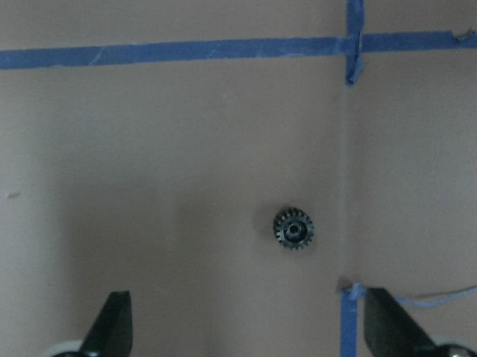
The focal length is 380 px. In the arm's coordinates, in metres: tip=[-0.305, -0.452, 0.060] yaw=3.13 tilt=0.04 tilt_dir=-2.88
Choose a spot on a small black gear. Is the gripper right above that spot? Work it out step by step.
Small black gear: pixel (292, 224)
Where the gripper would land: (233, 248)
Error right in the picture: about 0.033 m
Error up in the picture: about 0.015 m
Picture right, in the arm's axes = (cos(yaw), sin(yaw)) = (cos(3.13), sin(3.13)) = (-1.000, 0.012)
Picture up, in the arm's axes = (-sin(yaw), cos(yaw)) = (-0.012, -1.000)
Move = error right * picture right + error up * picture up = 0.033 * (-1.000, 0.012) + 0.015 * (-0.012, -1.000) = (-0.033, -0.015) m
Goal = tip + move = (-0.305, -0.452) + (-0.033, -0.015) = (-0.338, -0.467) m
Length of the move = sqrt((-0.033)^2 + (-0.015)^2) = 0.036 m
Lined up (within 0.02 m)? 0.036 >= 0.02, so no
